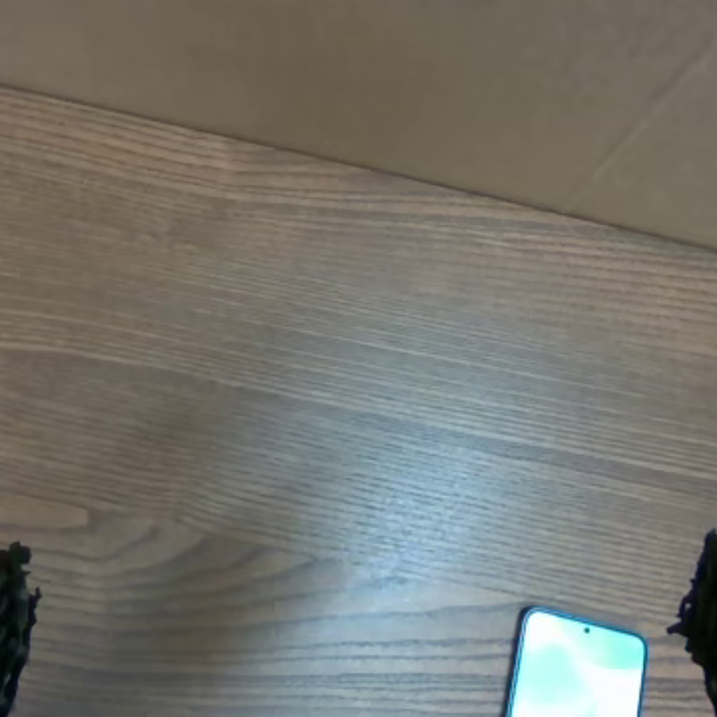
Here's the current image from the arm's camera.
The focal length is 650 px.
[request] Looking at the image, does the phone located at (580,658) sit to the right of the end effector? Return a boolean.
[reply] true
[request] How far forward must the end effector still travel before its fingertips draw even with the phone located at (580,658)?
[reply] 188 millimetres
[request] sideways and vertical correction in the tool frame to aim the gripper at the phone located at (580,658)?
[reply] 139 millimetres right / 246 millimetres down
